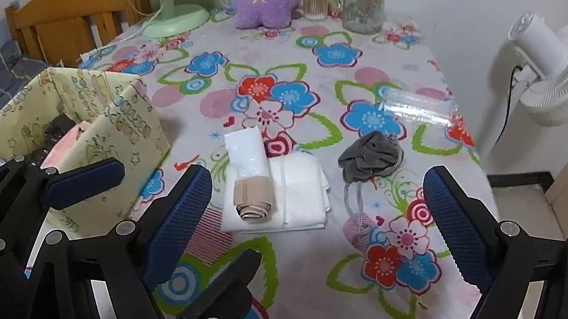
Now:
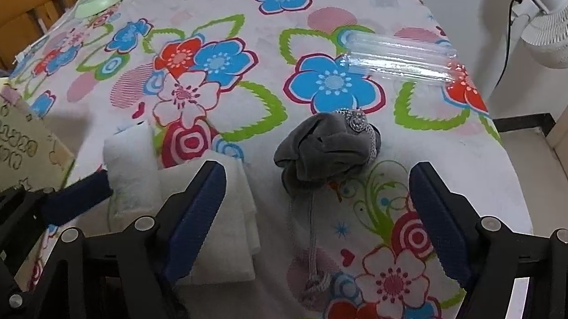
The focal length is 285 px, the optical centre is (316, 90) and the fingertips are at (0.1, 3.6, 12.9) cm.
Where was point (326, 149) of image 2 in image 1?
[377, 150]
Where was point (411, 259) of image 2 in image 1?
[418, 225]
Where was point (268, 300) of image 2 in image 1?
[330, 241]
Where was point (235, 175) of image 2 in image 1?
[316, 165]
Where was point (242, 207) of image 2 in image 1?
[320, 184]
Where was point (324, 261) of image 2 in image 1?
[367, 220]
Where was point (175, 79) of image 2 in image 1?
[258, 104]
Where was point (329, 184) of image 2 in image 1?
[370, 179]
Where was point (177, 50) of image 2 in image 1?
[255, 82]
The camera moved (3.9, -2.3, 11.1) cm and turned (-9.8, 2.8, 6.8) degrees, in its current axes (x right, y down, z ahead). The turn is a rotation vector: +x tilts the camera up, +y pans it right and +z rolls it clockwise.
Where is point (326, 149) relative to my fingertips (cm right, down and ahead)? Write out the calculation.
In image 1: (377, 150)
Lens distortion: small
With the camera's turn undone = (377, 150) rotated by (9.8, -2.8, -6.8) degrees = (365, 94)
Shift in y = 94 - 149 = -55 px
Pixels from centre = 94 - 90 = 4 px
Depth = (focal length · move down - pixels from centre · move ahead) / shift = (285 · (-2.3) - 4 · 11.1) / (-55) = (-655.5 - 44.4) / (-55) = -699.9 / (-55) = 12.7 cm
Right of the camera = (x - centre x) · depth / focal length = (326 - 316) · 12.7 / 285 = 0.4 cm
Down from the camera = (y - centre y) · depth / focal length = (149 - 90) · 12.7 / 285 = 2.6 cm
From the fingertips = (right, down, depth) - fingertips = (0.4, 2.6, 12.7) - (0.1, 3.6, 12.9) = (0.3, -1.0, -0.2) cm
Is that point where the fingertips would close? yes
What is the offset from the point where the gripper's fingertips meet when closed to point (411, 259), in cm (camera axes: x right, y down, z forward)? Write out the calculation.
In image 1: (418, 225)
Lens distortion: significant, but it mostly cancels in the depth
With the camera's turn undone = (418, 225) rotated by (9.8, -2.8, -6.8) degrees = (408, 157)
Shift in y = 157 - 259 = -102 px
Pixels from centre = 157 - 90 = 67 px
Depth = (focal length · move down - pixels from centre · move ahead) / shift = (285 · (-2.3) - 67 · 11.1) / (-102) = (-655.5 - 743.7) / (-102) = -1399.2 / (-102) = 13.7 cm
Right of the camera ≈ 5.5 cm
Down from the camera ≈ 9.7 cm
From the fingertips = (right, down, depth) - fingertips = (5.5, 9.7, 13.7) - (0.1, 3.6, 12.9) = (5.4, 6.1, 0.8) cm
Is that point where the fingertips would close? no
